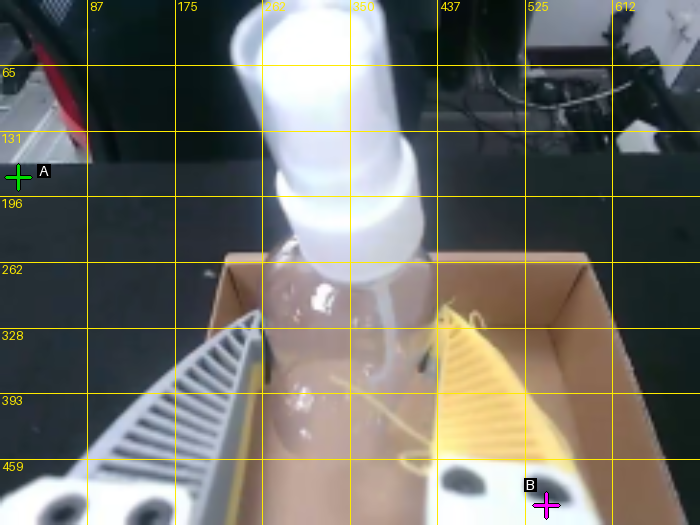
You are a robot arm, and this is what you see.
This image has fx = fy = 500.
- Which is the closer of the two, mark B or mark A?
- Mark B.
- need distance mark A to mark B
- 37.6 centimeters.
